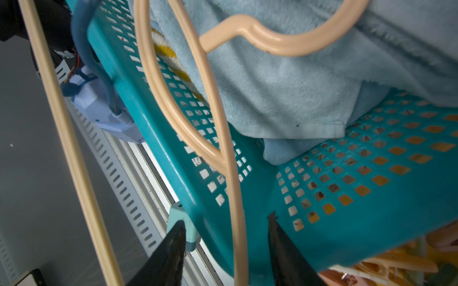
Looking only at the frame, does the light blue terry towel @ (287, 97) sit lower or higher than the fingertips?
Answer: Higher.
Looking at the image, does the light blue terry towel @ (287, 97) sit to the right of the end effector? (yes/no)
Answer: Yes.
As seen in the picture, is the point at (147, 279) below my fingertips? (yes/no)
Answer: Yes.
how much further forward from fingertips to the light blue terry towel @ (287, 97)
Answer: 0.068 meters.
